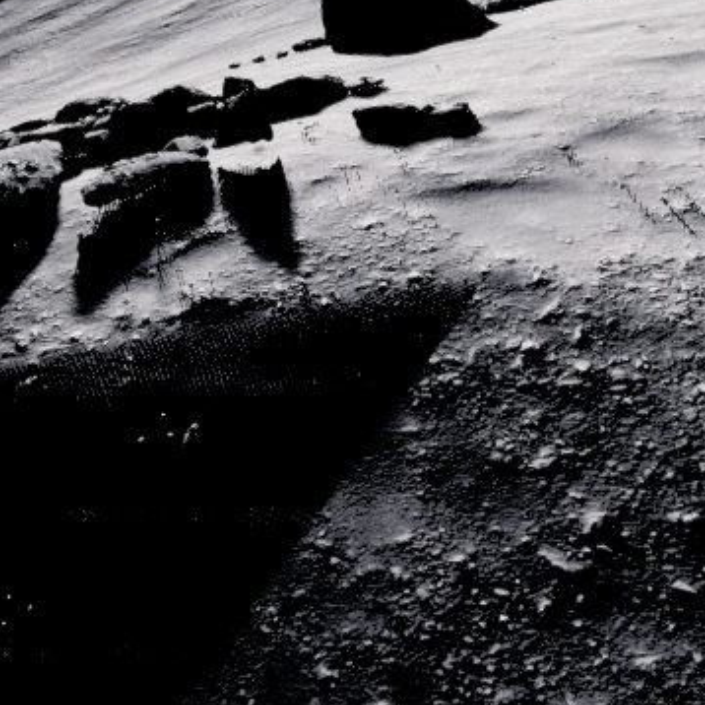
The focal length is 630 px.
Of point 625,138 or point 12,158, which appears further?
point 12,158

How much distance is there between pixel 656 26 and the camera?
9.46 m

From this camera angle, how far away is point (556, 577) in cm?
322

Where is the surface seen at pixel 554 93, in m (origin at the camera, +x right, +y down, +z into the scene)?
(2.23, -2.95, 7.22)

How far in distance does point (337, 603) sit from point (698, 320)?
2.49m

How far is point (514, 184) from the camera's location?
5.37m

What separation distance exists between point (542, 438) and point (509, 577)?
2.47ft

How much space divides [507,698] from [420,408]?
1.44 m

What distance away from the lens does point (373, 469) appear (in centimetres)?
371

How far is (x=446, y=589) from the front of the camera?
3.27 m

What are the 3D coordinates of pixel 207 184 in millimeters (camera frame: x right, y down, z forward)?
(-1485, -1735, 6131)

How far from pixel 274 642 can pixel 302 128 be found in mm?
5806

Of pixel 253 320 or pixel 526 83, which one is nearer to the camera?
pixel 253 320

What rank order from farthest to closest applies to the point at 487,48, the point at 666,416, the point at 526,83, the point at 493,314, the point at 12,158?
the point at 487,48 → the point at 526,83 → the point at 12,158 → the point at 493,314 → the point at 666,416

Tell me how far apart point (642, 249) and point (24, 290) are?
4.76 metres

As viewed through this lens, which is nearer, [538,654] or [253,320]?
[538,654]

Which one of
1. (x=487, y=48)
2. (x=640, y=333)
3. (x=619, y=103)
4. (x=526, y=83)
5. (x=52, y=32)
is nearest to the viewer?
(x=640, y=333)

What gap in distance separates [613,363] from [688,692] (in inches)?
61.0

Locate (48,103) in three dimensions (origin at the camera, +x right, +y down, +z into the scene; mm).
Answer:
(-18974, -15581, 35308)

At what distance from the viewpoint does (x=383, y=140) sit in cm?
659

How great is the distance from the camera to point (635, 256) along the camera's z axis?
4342 millimetres

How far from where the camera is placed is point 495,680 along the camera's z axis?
3029 millimetres

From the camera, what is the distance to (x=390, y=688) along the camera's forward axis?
3077 millimetres
